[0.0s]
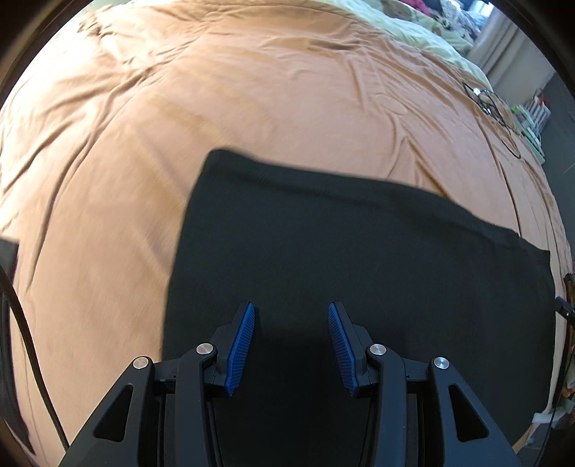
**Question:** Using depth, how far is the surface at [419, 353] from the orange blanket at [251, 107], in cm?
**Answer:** 27.1 cm

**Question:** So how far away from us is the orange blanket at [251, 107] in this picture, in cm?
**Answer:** 19.9 cm

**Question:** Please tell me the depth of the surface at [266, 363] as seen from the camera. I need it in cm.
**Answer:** 11.6 cm

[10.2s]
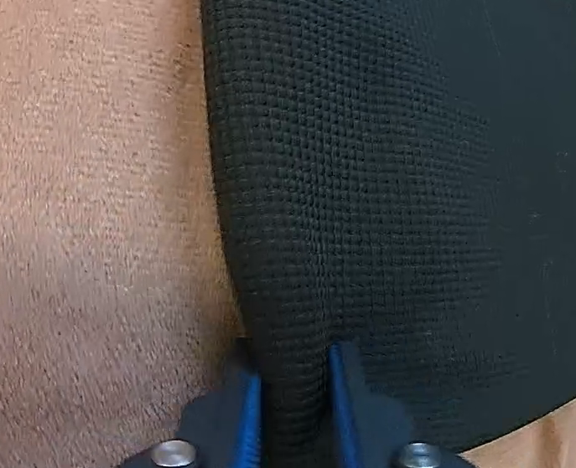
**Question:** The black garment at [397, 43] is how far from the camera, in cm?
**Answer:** 13.2 cm

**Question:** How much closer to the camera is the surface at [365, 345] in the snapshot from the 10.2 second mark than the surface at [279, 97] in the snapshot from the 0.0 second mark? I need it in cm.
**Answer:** 9.2 cm

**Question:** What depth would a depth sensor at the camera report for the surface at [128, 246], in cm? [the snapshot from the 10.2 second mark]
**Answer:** 10.0 cm

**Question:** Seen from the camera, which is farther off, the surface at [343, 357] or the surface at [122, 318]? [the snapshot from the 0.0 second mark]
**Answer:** The surface at [122, 318]

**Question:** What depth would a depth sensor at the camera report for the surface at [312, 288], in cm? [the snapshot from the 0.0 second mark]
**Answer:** 13.4 cm

